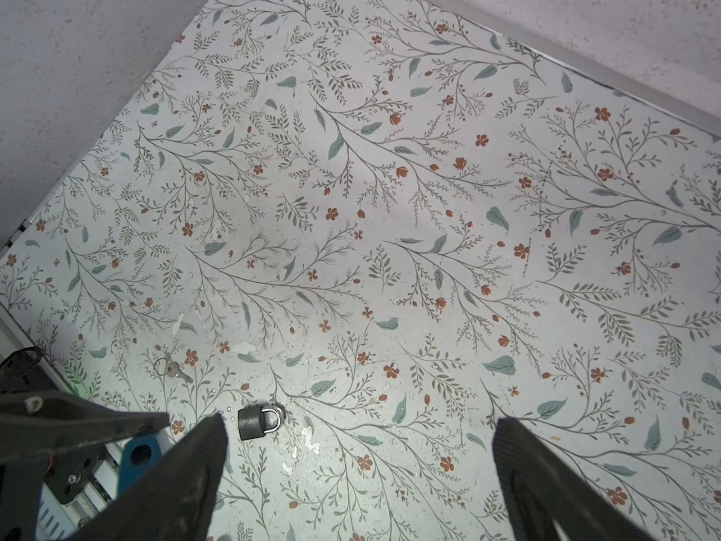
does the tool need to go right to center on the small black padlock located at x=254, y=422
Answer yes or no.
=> no
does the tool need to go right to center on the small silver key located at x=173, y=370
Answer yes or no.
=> no
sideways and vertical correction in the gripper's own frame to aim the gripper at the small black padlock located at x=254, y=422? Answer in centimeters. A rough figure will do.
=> left: 12, then down: 22
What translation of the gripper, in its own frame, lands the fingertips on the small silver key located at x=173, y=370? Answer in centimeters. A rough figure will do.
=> left: 24, then down: 20, then forward: 23
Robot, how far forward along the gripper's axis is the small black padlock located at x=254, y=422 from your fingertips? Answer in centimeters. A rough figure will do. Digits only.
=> 17
